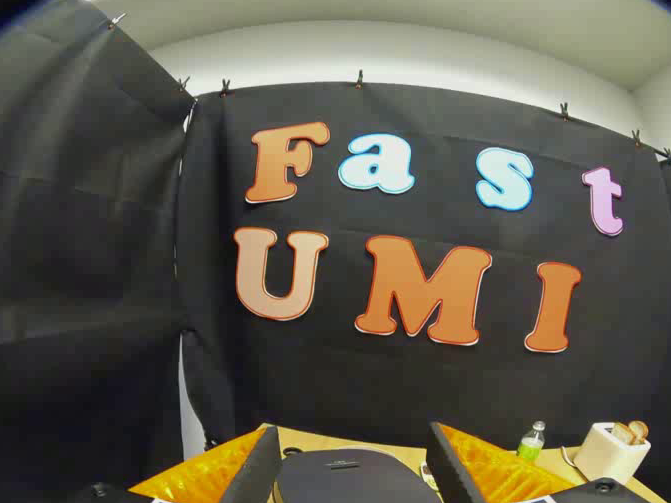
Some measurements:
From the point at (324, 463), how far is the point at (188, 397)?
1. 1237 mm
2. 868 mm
2

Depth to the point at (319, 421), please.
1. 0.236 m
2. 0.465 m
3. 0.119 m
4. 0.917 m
4

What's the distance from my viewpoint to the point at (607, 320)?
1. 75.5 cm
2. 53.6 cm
1

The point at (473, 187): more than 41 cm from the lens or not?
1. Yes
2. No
1

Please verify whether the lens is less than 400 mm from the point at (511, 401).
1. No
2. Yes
1

